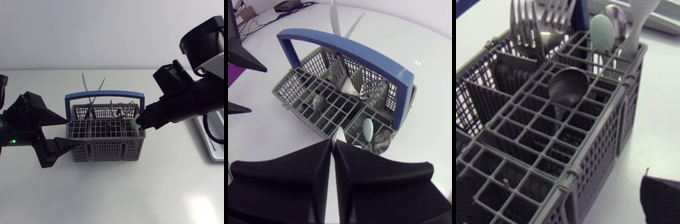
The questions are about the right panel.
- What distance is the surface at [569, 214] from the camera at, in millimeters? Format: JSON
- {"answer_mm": 215}
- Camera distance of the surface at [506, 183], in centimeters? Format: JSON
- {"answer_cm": 17.4}
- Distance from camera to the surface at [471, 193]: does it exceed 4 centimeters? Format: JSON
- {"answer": true}
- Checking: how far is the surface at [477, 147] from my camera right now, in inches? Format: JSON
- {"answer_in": 7.4}
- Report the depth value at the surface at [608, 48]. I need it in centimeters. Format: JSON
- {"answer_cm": 24.6}
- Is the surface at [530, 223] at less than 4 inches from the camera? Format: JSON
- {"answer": false}
